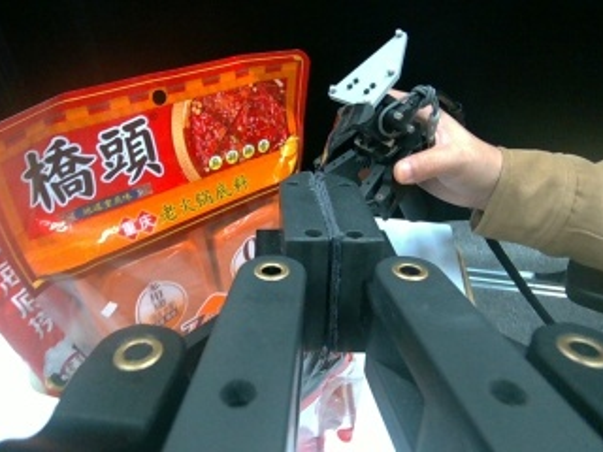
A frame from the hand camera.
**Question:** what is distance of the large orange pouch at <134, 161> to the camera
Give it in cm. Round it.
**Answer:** The large orange pouch at <134, 161> sits about 21 centimeters away.

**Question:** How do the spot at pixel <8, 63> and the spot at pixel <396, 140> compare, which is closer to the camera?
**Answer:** I'd say the spot at pixel <396, 140>.

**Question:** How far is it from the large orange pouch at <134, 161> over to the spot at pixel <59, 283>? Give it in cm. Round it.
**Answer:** It's about 7 centimeters.

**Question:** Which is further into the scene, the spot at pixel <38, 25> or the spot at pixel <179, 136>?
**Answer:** The spot at pixel <38, 25> is the more distant one.

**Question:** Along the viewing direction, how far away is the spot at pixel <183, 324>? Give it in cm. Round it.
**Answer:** Approximately 26 centimeters.

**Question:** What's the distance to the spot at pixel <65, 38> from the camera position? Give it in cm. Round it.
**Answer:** It's roughly 106 centimeters from the lens.

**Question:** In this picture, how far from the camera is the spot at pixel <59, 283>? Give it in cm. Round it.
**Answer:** I'd say 21 centimeters.

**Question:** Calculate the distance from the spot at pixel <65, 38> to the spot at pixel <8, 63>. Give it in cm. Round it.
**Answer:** About 22 centimeters.

